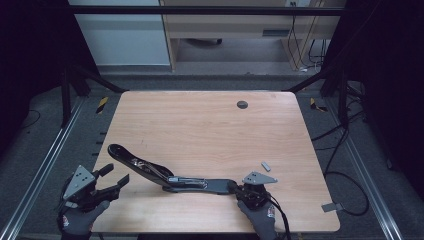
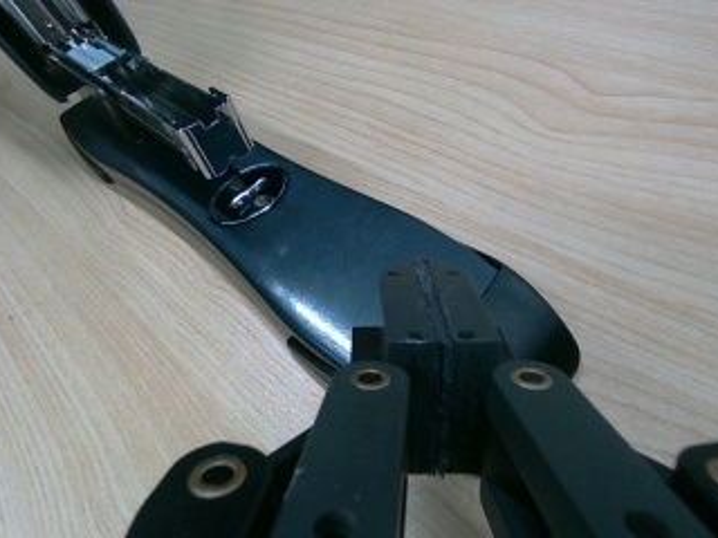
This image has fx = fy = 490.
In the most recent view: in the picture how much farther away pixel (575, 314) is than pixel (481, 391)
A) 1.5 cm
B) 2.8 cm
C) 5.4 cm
C)

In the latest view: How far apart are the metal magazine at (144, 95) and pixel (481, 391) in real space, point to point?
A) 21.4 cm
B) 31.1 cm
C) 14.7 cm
C)

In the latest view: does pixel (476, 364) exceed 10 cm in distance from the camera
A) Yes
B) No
B)

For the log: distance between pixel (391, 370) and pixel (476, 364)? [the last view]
1.3 cm

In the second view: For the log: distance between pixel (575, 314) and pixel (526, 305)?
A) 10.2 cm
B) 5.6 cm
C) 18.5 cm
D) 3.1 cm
D)

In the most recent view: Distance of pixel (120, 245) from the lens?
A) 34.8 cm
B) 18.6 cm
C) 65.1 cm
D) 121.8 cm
B)

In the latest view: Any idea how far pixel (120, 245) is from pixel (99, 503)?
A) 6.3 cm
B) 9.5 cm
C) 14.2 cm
B)

